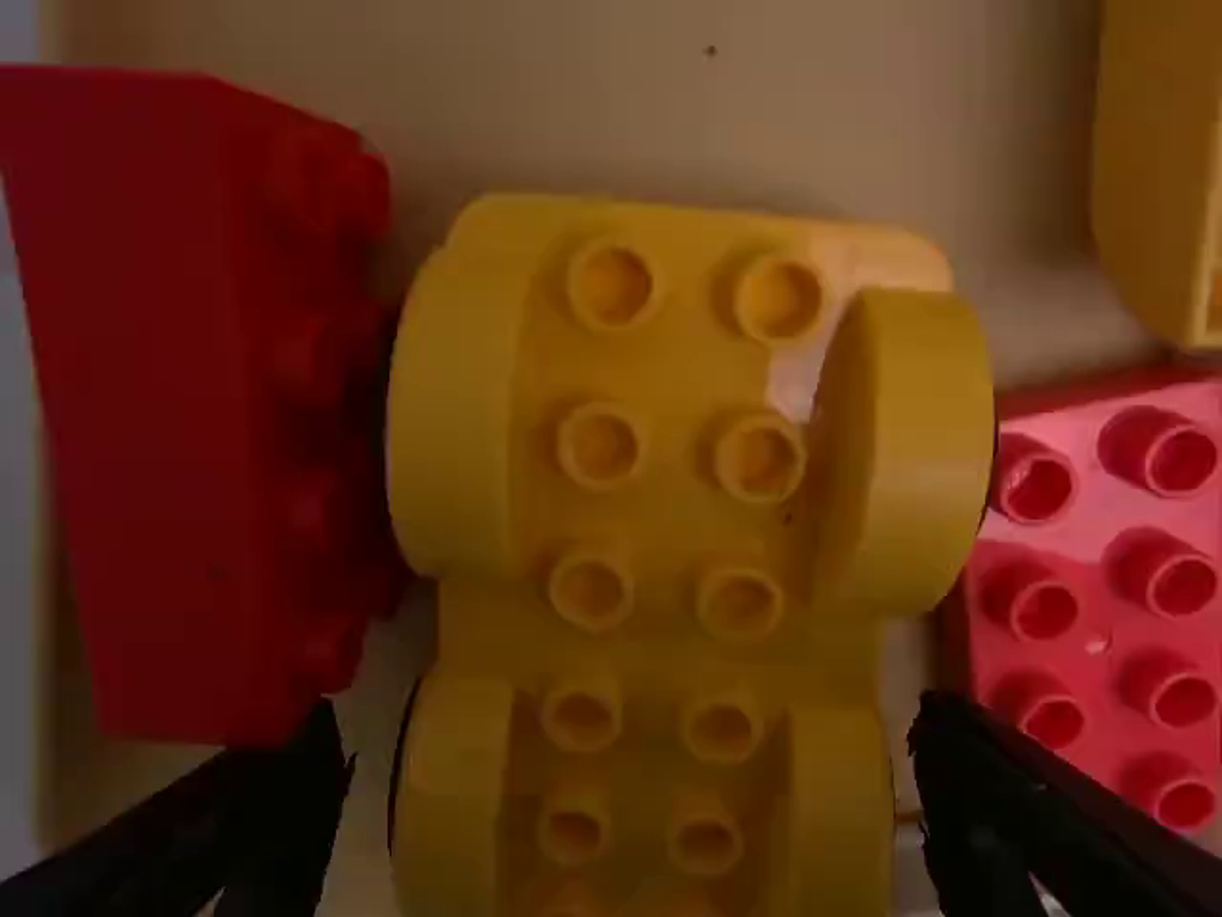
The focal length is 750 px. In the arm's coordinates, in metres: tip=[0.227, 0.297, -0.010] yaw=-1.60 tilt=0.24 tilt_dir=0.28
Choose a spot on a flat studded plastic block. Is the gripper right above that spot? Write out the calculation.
Flat studded plastic block: pixel (1098, 575)
Where the gripper would land: (631, 736)
Gap right in the image ≈ 0.058 m
Gap up in the image ≈ 0.020 m
Image right, in the arm's axes = (cos(yaw), sin(yaw)) = (cos(-1.60), sin(-1.60)) = (-0.029, -1.000)
Image up, in the arm's axes = (-sin(yaw), cos(yaw)) = (1.000, -0.029)
Move = gap right × image right + gap up × image up = 0.058 × (-0.029, -1.000) + 0.020 × (1.000, -0.029) = (0.018, -0.059) m
Goal = tip + move = (0.227, 0.297) + (0.018, -0.059) = (0.245, 0.238) m
Length of the move = √(0.018² + (-0.059)²) = 0.062 m
Lined up (within 0.02 m)? 0.062 ≥ 0.02, so no
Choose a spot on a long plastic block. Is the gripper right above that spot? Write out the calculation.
Long plastic block: pixel (193, 402)
Where the gripper would land: (631, 736)
Gap right in the image ≈ -0.037 m
Gap up in the image ≈ 0.046 m
Image right, in the arm's axes = (cos(yaw), sin(yaw)) = (cos(-1.60), sin(-1.60)) = (-0.029, -1.000)
Image up, in the arm's axes = (-sin(yaw), cos(yaw)) = (1.000, -0.029)
Move = gap right × image right + gap up × image up = -0.037 × (-0.029, -1.000) + 0.046 × (1.000, -0.029) = (0.047, 0.036) m
Goal = tip + move = (0.227, 0.297) + (0.047, 0.036) = (0.274, 0.333) m
Length of the move = √(0.047² + 0.036²) = 0.059 m
Lined up (within 0.02 m)? 0.059 ≥ 0.02, so no
